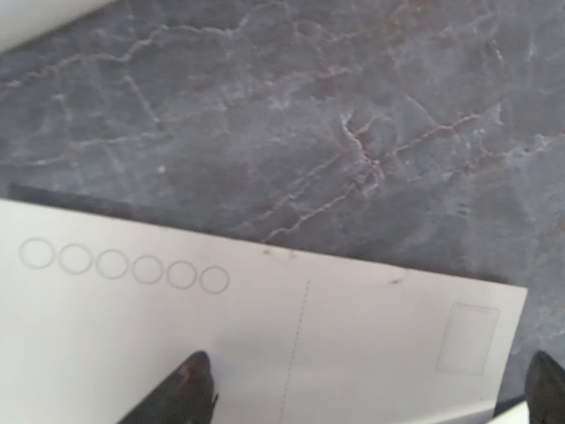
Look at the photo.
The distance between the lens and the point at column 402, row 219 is 4.1 in.
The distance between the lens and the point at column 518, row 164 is 3.9 in.
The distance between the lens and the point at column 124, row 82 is 3.9 in.
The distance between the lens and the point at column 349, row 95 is 3.9 in.
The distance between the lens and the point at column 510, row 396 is 4.3 in.
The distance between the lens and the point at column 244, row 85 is 3.9 in.
